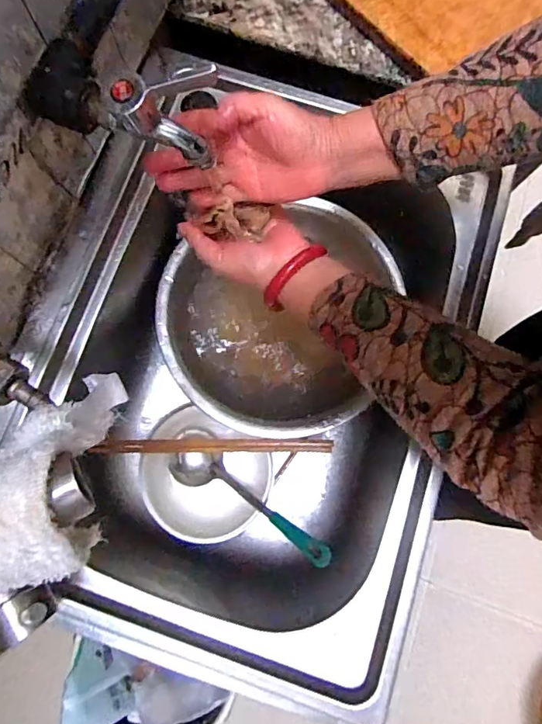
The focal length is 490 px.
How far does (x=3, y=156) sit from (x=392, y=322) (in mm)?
303

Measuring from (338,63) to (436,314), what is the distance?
301 mm

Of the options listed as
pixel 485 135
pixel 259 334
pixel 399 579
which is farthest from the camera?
pixel 259 334

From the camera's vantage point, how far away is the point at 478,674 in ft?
3.549

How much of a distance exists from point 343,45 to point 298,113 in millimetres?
195

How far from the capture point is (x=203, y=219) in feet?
1.436

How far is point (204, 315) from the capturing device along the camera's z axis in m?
0.599

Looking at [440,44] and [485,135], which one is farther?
[440,44]

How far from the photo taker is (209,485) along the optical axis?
0.568m

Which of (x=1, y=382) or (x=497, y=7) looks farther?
(x=497, y=7)

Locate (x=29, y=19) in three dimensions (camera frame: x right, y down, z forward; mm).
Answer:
(-160, -228, 300)

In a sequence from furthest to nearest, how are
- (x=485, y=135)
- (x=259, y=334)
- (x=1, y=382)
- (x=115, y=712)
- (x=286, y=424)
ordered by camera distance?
(x=115, y=712) → (x=259, y=334) → (x=286, y=424) → (x=485, y=135) → (x=1, y=382)

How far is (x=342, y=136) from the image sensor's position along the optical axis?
35.5 centimetres

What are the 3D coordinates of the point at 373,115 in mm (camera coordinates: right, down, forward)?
(77, -185, 349)

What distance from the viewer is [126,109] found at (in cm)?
28.4

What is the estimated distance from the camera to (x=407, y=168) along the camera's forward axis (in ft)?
1.191

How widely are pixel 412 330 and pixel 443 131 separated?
5.74 inches

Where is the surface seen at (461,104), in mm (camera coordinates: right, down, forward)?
(134, -182, 327)

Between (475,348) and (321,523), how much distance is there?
1.020 feet

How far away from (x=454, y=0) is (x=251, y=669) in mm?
644

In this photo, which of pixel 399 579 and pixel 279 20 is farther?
pixel 279 20

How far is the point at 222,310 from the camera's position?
0.604 m

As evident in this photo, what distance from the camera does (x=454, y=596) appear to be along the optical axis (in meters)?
1.111
